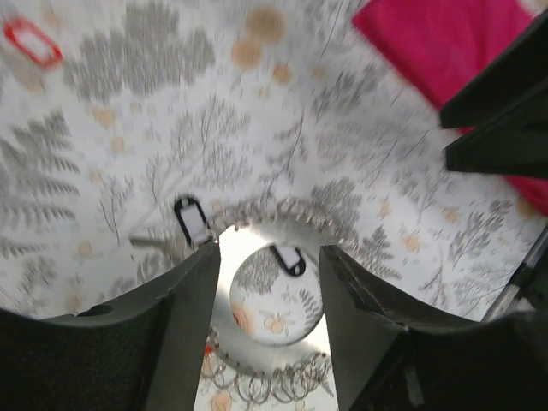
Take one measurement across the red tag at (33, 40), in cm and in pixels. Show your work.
Physical span ≈ 2.3 cm
Opposite edges: (24, 52), (41, 31)
Span in the image = √((41 - 24)² + (52 - 31)²) = 27 px
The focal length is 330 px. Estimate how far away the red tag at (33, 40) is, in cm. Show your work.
Distance from the camera = focal length × physical span / span in the image = 330 × 2.3 / 27 = 28.1 cm
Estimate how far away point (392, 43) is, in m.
0.345
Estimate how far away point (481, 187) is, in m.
0.363
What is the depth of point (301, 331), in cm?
28.8
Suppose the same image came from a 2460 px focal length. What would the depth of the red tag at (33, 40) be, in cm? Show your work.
Distance from the camera = focal length × physical span / span in the image = 2460 × 2.3 / 27 = 209.6 cm
